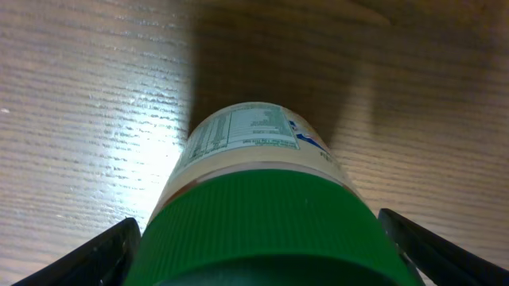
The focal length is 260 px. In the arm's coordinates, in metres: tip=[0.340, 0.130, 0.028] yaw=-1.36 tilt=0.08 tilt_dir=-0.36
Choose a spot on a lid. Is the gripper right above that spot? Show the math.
Lid: pixel (255, 214)
Where the gripper would land: (248, 183)
Offset right in the picture ≈ -0.001 m
Offset up in the picture ≈ 0.034 m, ignoring height (the point only appears below the landing spot because of the viewpoint)
Picture right, in the arm's axes = (cos(yaw), sin(yaw)) = (cos(-1.36), sin(-1.36)) = (0.209, -0.978)
Picture up, in the arm's axes = (-sin(yaw), cos(yaw)) = (0.978, 0.209)
Move = offset right × picture right + offset up × picture up = -0.001 × (0.209, -0.978) + 0.034 × (0.978, 0.209) = (0.033, 0.008) m
Target = tip + move = (0.340, 0.130) + (0.033, 0.008) = (0.373, 0.138) m
Distance to move = √(0.033² + 0.008²) = 0.034 m
Lined up (within 0.02 m)? 0.034 ≥ 0.02, so no
